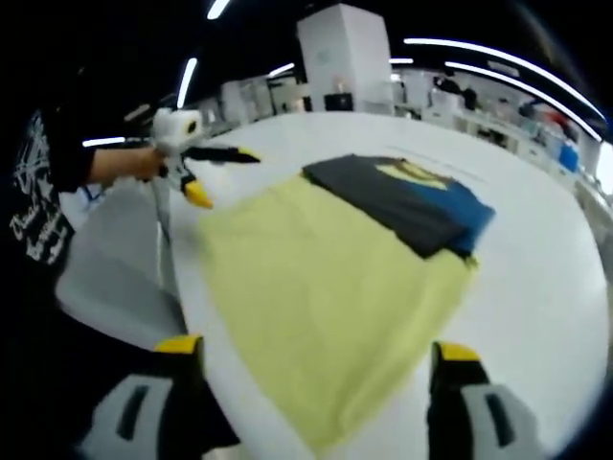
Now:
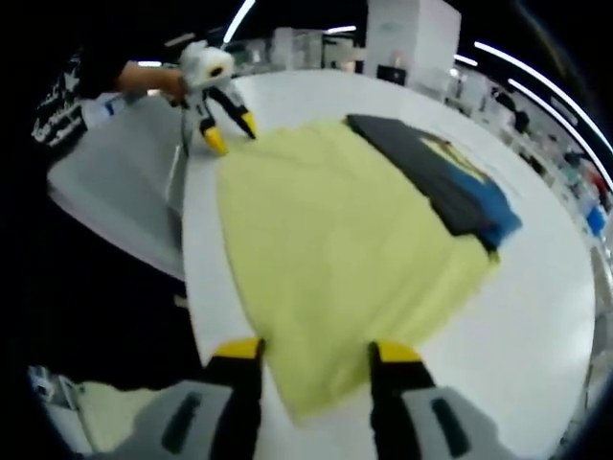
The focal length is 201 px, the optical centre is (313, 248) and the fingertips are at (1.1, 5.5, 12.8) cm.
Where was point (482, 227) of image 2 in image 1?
[452, 237]
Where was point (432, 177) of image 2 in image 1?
[394, 206]
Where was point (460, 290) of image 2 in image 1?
[441, 309]
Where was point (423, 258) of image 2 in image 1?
[398, 292]
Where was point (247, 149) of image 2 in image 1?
[219, 230]
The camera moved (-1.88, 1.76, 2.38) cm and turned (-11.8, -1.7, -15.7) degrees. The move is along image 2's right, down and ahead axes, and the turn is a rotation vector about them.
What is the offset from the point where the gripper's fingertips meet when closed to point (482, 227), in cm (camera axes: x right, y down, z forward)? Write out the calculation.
Same point in image 1: (452, 237)
Lens distortion: too large to triangulate
Estimated depth ≈ 17.3 cm
Right of the camera ≈ 19.6 cm
Down from the camera ≈ -2.5 cm
From the fingertips = (right, down, depth) − fingertips = (19.6, -2.5, 17.3) − (1.1, 5.5, 12.8) = (18.5, -8.0, 4.5) cm
Between the fingers? no
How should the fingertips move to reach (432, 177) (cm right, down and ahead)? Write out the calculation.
Same point in image 1: (394, 206)
Lens distortion: too large to triangulate
Estimated depth ≈ 22.5 cm
Right of the camera ≈ 16.0 cm
Down from the camera ≈ -9.6 cm
From the fingertips = (right, down, depth) − fingertips = (16.0, -9.6, 22.5) − (1.1, 5.5, 12.8) = (14.9, -15.1, 9.7) cm
Between the fingers? no
